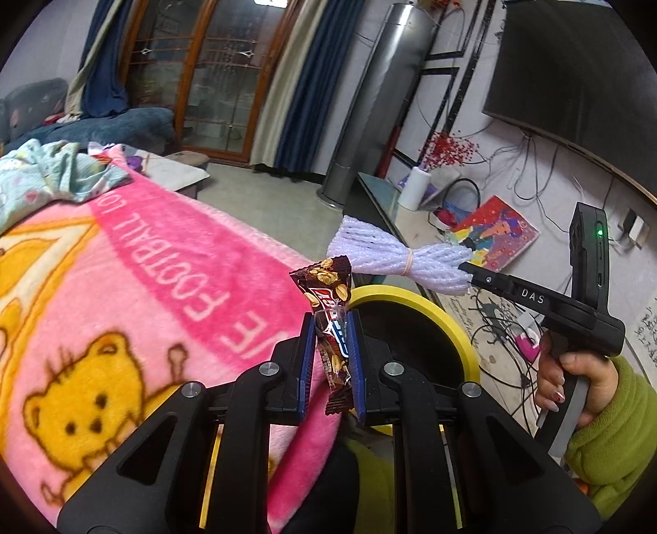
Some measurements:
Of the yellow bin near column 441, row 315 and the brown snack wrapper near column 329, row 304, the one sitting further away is the yellow bin.
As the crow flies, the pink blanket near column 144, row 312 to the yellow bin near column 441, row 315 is 463 mm.
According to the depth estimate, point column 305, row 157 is 2061 mm from the camera.
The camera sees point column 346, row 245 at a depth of 243 mm.
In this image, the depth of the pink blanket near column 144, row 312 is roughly 204 mm.
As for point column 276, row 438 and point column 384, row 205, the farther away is point column 384, row 205.
